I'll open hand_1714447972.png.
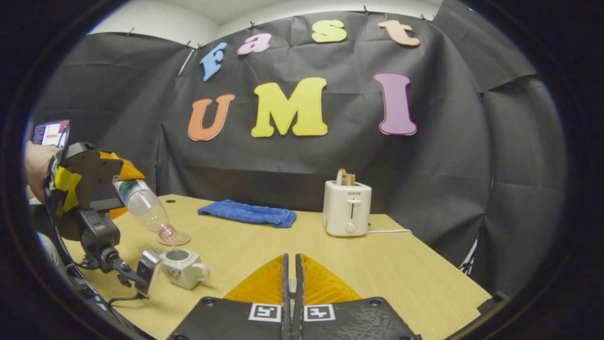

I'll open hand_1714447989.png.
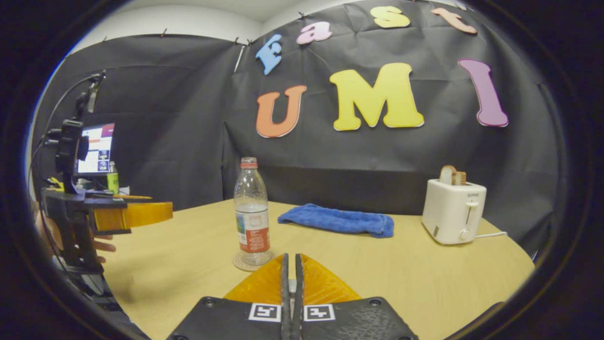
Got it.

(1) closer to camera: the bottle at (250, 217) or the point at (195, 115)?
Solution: the bottle at (250, 217)
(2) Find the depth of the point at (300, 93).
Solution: 77.5 cm
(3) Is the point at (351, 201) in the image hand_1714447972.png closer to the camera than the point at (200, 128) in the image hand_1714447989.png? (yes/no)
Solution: yes
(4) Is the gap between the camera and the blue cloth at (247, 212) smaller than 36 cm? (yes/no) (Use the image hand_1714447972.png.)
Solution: no
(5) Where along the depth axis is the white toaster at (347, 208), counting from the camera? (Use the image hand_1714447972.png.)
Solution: 45.0 cm
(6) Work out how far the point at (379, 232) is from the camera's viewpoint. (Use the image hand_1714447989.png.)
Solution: 40.9 cm
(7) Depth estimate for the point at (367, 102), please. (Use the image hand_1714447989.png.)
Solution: 60.0 cm
